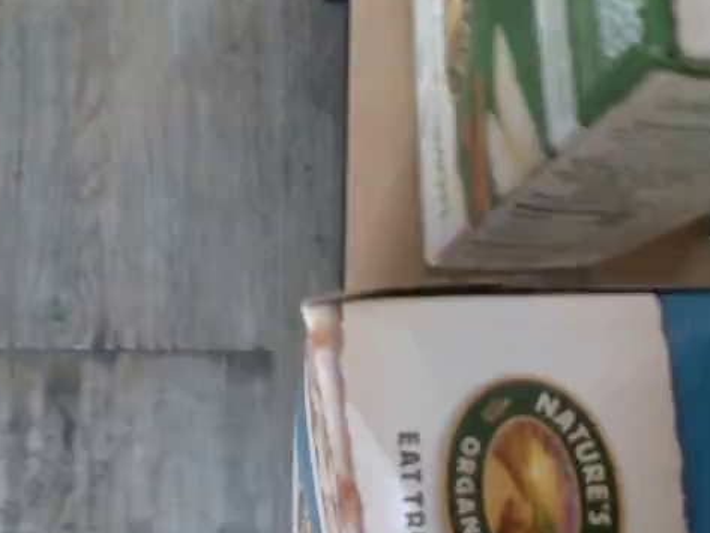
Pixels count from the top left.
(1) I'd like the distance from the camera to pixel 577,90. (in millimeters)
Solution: around 179 mm
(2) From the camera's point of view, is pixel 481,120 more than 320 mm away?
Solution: no
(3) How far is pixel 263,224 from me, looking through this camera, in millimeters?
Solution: around 425 mm
